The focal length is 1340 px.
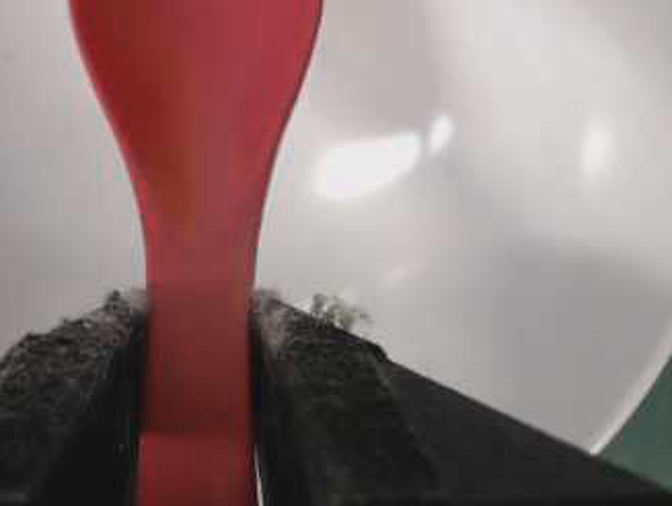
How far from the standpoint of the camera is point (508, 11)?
0.666ft

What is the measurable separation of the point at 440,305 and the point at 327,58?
0.146 feet

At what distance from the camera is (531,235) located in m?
0.202

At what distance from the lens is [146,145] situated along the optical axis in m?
0.166

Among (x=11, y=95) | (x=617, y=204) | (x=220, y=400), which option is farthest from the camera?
(x=11, y=95)

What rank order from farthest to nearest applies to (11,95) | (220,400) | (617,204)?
(11,95) → (617,204) → (220,400)

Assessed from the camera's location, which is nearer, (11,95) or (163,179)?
(163,179)

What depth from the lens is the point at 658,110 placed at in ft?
0.574

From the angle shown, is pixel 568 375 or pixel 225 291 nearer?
pixel 225 291

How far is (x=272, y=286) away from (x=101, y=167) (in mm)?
36

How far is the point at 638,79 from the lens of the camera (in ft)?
0.587

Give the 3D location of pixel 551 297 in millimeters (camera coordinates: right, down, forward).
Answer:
(31, 6, 195)

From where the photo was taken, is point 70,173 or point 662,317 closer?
point 662,317

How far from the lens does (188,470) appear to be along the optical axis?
152mm

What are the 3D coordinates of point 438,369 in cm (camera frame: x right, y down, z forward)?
(1.6, 1.8, 20.9)

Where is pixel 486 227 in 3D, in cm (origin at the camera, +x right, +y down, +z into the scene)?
(2.3, -0.4, 21.1)

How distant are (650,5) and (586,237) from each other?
3.4cm

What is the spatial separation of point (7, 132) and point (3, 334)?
0.113 ft

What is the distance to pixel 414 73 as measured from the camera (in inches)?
8.61

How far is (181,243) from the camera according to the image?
16.2 cm

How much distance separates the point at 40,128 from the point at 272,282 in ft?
0.157

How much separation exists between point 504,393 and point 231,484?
0.193 feet

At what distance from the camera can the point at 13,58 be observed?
220mm
